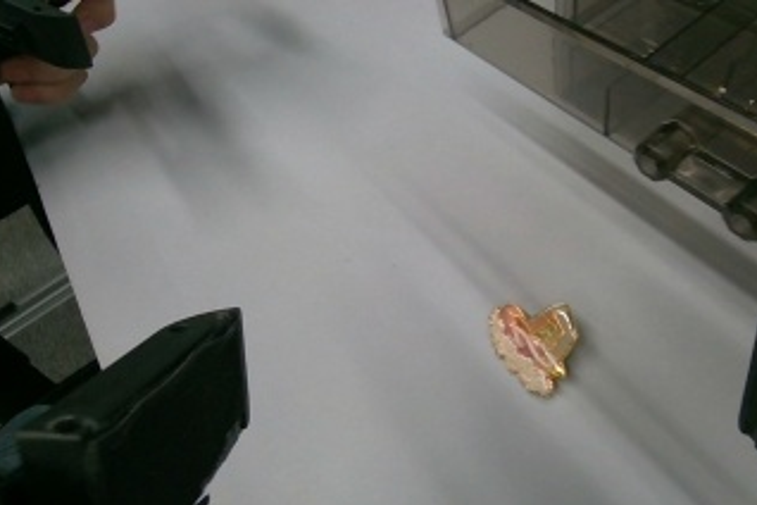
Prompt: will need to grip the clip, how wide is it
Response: 2.8 centimetres

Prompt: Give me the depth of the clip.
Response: 18.9 centimetres

